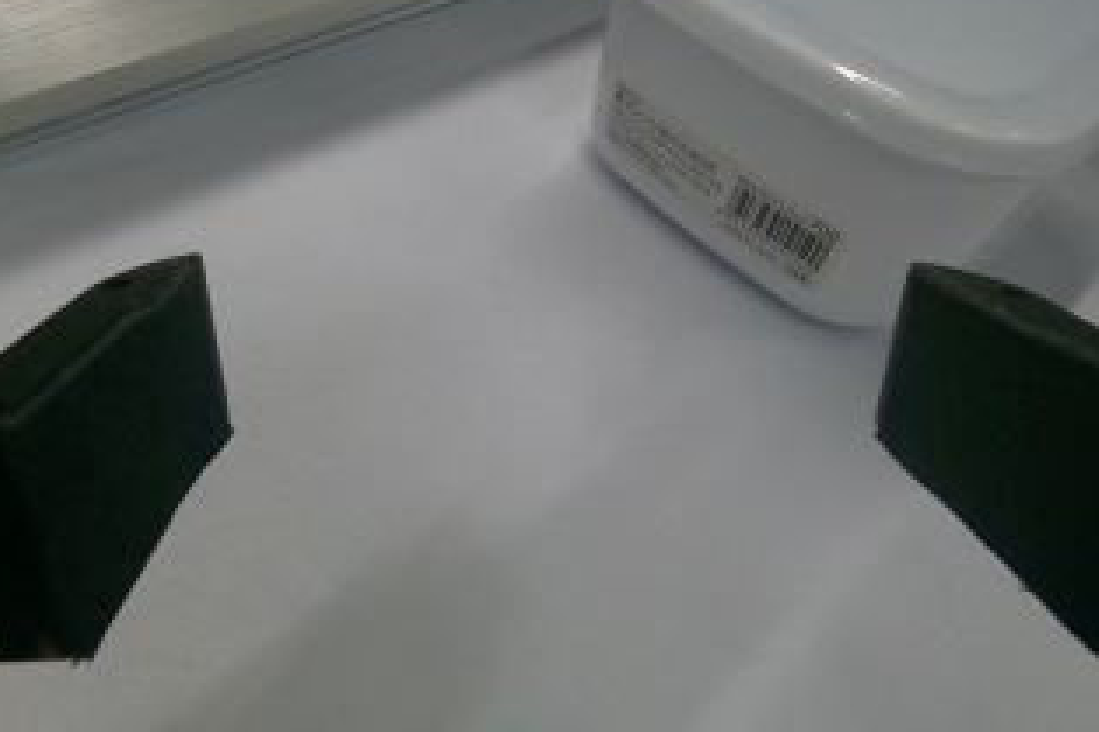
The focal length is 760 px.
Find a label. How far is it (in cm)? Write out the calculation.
Location: (775, 229)
Opposite edges: (610, 115), (830, 264)
Span in pixels = √((830 - 610)² + (264 - 115)²) = 266 px
True span ≈ 6.7 cm
Distance from the camera = focal length × true span / span in pixels = 760 × 6.7 / 266 = 19.1 cm
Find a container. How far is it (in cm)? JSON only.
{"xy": [785, 117], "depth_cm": 16.0}
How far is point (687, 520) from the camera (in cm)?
15.1
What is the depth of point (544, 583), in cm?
14.0
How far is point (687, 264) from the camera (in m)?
0.20
